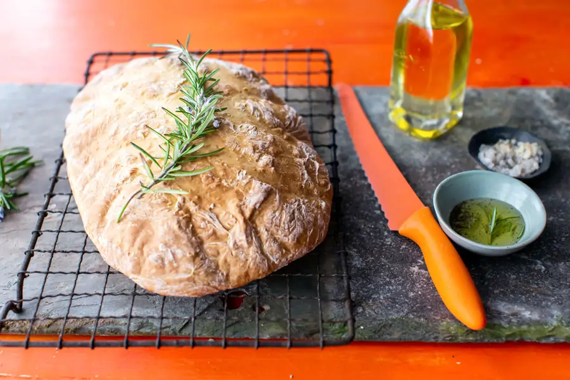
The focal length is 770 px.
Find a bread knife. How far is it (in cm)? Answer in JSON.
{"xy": [413, 216], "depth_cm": 62.9}
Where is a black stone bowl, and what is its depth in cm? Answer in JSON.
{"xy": [509, 135], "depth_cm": 72.7}
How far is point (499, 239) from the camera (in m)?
0.620
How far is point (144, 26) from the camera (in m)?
0.924
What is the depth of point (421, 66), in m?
0.710
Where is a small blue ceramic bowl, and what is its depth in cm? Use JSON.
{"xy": [490, 190], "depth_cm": 65.7}
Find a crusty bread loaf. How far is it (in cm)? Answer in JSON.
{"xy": [219, 200], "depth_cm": 57.5}
